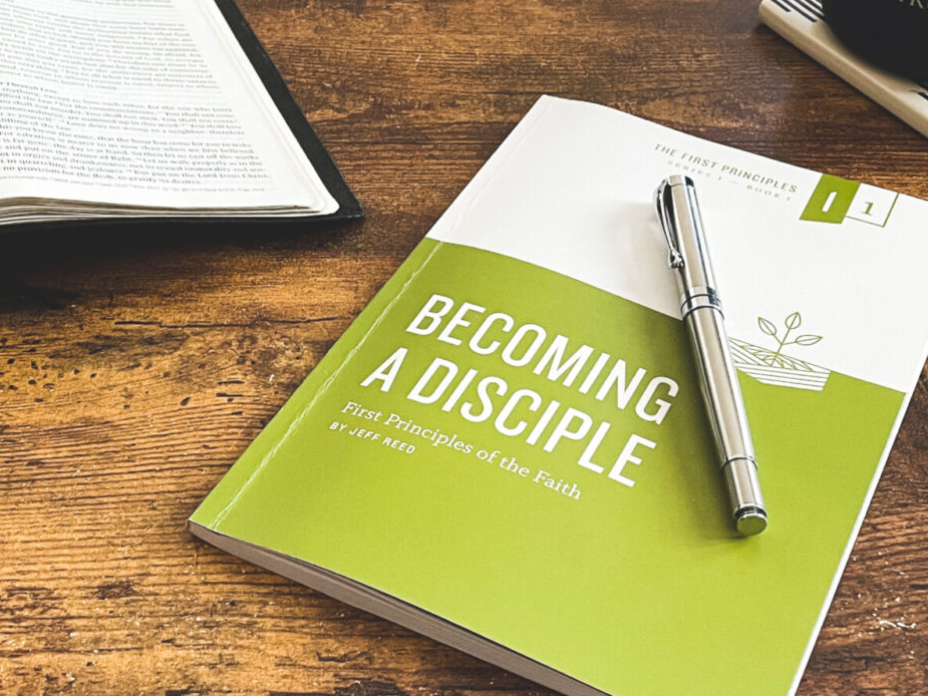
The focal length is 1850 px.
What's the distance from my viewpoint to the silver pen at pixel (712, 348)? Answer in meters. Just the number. 0.472
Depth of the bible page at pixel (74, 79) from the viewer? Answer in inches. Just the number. 21.3
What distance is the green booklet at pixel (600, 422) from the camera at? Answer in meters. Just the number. 0.459
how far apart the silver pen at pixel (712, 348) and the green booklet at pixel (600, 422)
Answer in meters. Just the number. 0.038
